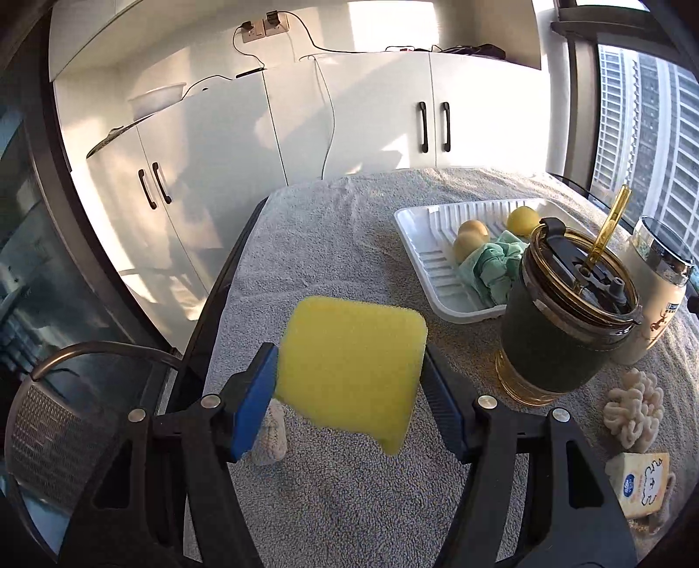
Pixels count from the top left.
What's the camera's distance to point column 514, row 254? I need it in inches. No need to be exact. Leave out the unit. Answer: 9
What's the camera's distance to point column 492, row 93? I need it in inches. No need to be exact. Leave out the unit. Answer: 19
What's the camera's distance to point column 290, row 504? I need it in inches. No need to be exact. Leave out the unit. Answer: 5
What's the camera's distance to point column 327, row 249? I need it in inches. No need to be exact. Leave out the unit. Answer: 14
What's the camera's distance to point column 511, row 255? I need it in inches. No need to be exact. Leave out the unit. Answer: 9
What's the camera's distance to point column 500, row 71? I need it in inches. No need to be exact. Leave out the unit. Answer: 18
